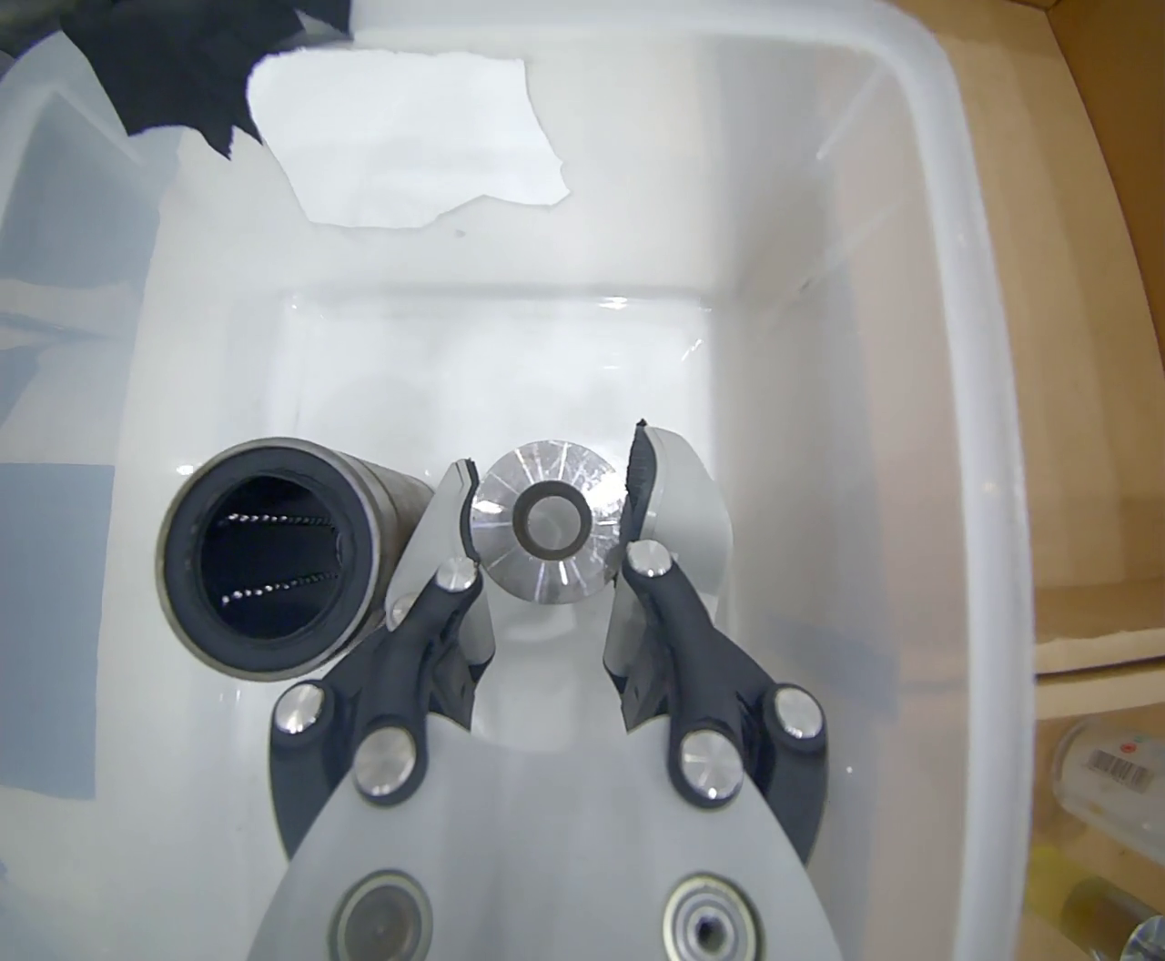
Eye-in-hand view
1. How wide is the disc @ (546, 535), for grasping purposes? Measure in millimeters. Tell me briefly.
The width across the disc @ (546, 535) works out to 38 millimeters.
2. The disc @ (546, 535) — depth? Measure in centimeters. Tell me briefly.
In camera coordinates, the disc @ (546, 535) has a depth of 11 centimeters.
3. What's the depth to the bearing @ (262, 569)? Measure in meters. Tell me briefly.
The camera is separated from the bearing @ (262, 569) by 0.10 meters.
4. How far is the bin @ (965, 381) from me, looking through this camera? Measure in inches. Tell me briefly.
The distance between the lens and the bin @ (965, 381) is 3 inches.
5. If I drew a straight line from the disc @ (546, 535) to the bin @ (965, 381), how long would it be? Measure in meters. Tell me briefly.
Taking depth into account, the disc @ (546, 535) and the bin @ (965, 381) are 0.09 meters apart.
